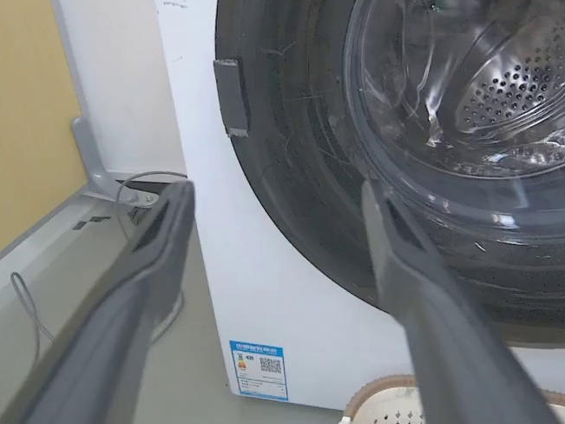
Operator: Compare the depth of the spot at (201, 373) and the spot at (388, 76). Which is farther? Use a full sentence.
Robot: Looking at the spot at (201, 373) and the spot at (388, 76), the one further back is the spot at (201, 373).
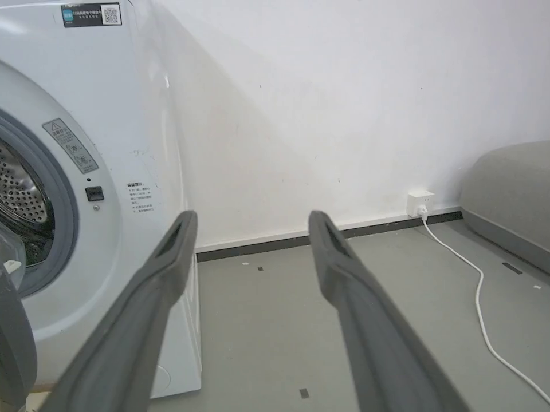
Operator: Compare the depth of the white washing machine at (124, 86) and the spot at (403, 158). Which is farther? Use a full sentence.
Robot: Looking at the white washing machine at (124, 86) and the spot at (403, 158), the one further back is the spot at (403, 158).
